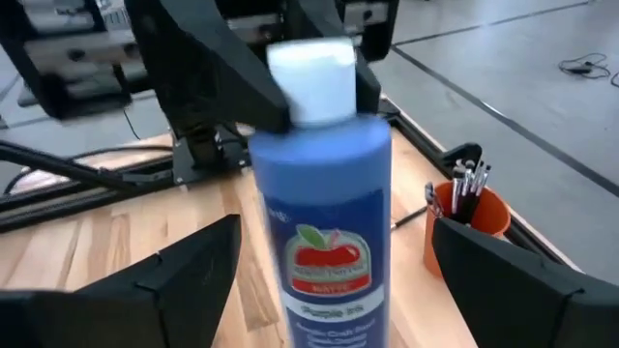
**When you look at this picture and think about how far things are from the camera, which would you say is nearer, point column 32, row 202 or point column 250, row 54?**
Point column 250, row 54 is the nearer one.

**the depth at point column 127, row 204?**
Approximately 0.53 m.

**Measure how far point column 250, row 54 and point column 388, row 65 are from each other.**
It comes to 2.91 m.

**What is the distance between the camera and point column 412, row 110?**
I'd say 2.22 m.

